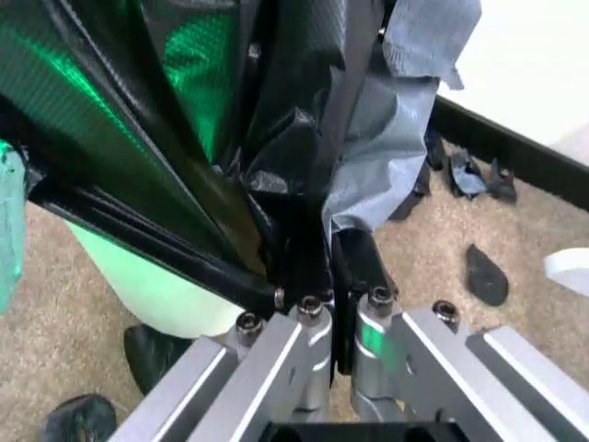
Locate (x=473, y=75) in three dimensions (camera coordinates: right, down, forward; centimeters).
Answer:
(26.2, -15.9, 42.6)

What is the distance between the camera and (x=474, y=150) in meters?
0.487

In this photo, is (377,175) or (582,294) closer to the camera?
(377,175)

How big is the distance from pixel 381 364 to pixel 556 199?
56.9 cm

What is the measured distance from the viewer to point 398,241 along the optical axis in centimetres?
39.0

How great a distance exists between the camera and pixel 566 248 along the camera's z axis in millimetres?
437

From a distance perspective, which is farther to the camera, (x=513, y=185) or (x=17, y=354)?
(x=513, y=185)

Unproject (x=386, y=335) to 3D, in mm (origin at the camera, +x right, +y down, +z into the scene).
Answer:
(27, 24, 84)

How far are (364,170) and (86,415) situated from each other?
266 mm

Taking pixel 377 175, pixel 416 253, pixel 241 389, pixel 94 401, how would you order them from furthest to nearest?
pixel 416 253 > pixel 94 401 > pixel 377 175 > pixel 241 389

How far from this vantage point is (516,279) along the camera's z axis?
0.394 m

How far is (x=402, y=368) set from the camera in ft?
0.258

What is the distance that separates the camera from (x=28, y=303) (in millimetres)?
273

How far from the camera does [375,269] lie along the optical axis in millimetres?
103

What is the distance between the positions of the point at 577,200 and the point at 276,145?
23.41 inches

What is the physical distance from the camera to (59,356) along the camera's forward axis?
25.9 cm

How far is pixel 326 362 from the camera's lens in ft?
0.292

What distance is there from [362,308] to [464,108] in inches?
18.62

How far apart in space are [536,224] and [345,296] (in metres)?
0.499

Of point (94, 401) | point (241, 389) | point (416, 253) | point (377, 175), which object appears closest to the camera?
point (241, 389)

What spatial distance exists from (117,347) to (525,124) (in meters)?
0.571

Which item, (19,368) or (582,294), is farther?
(582,294)

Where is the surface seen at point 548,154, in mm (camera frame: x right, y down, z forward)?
(394, -78, 453)
